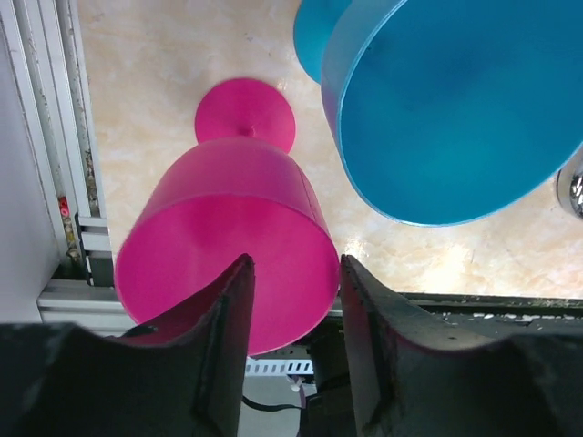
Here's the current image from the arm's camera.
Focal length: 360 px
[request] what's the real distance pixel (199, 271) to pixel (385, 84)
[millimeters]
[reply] roughly 135 mm
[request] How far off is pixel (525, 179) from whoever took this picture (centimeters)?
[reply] Somewhere near 12.6 cm.
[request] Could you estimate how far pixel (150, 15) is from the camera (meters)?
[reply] Roughly 0.219 m.
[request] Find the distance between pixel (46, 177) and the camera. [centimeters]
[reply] Around 31.8 cm.
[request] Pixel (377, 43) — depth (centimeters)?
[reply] It's about 19.4 cm away.
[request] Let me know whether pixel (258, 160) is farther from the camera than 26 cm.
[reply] No.
